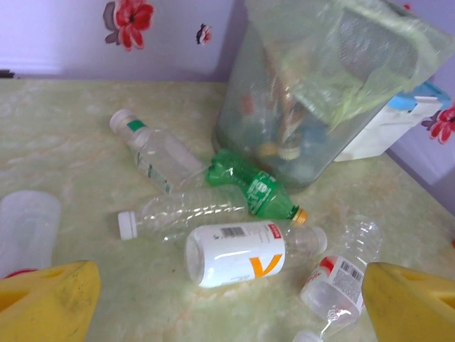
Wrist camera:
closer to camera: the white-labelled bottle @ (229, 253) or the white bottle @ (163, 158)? white-labelled bottle
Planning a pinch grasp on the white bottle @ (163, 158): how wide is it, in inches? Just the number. 2.5
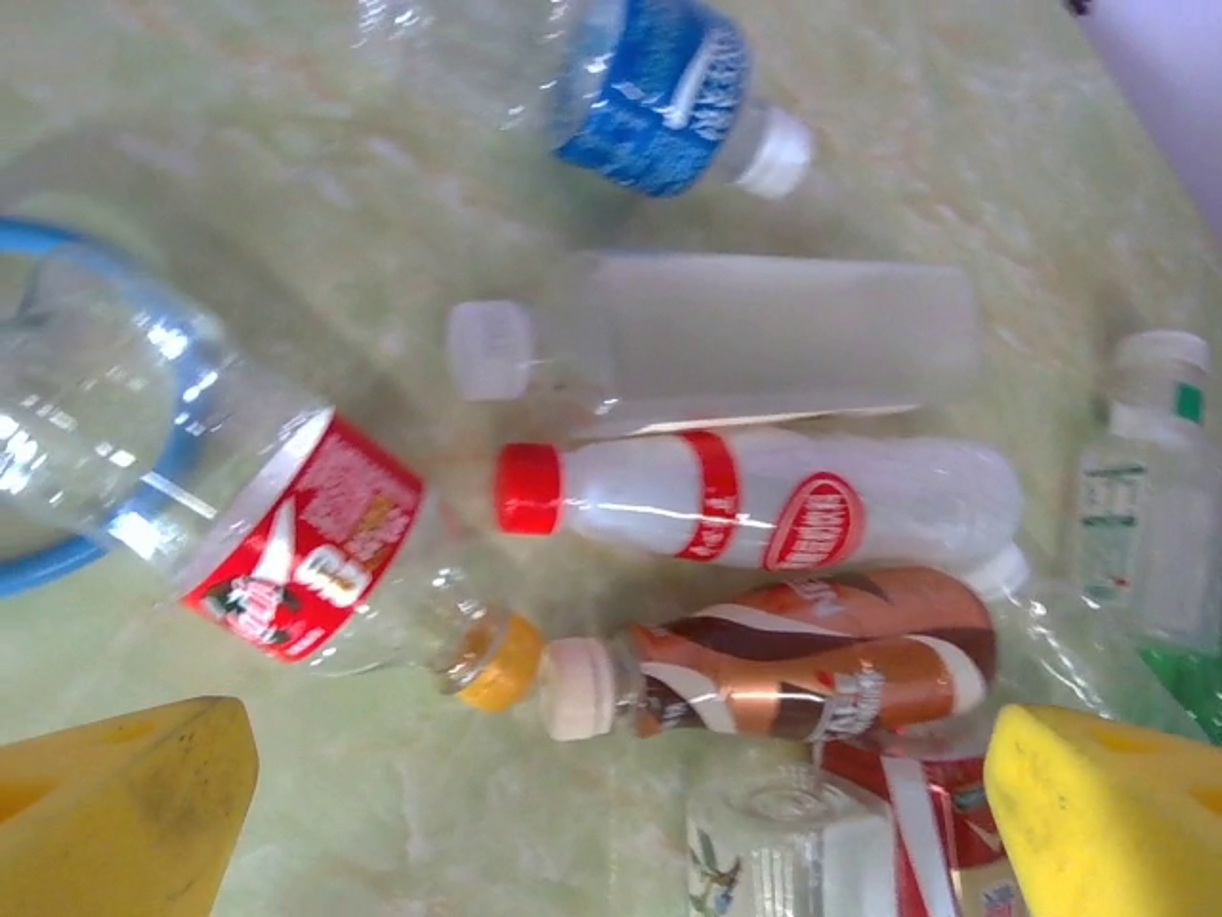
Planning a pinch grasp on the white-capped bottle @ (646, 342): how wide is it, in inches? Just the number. 2.2
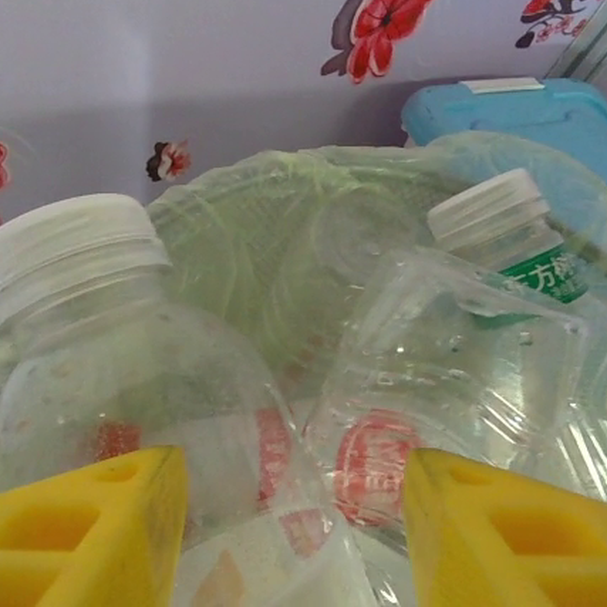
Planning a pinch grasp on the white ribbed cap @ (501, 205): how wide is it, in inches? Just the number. 0.7
